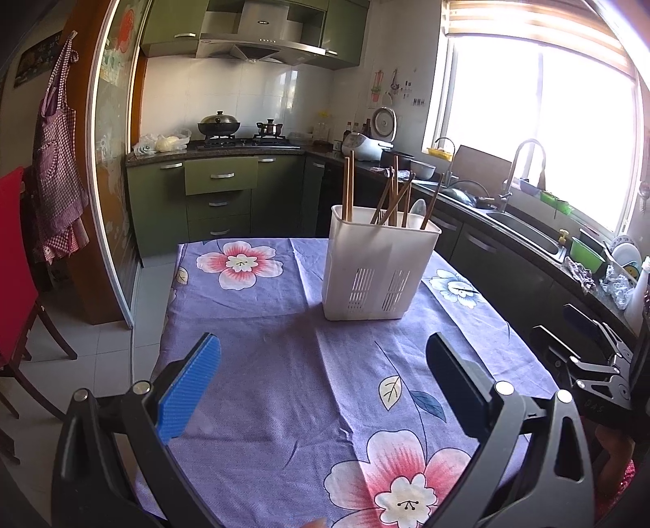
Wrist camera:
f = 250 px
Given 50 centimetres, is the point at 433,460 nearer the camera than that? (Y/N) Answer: Y.
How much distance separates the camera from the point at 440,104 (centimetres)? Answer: 132.8 centimetres.
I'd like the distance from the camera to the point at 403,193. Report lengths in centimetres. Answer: 31.0 centimetres.
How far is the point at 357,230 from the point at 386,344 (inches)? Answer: 6.6 inches.
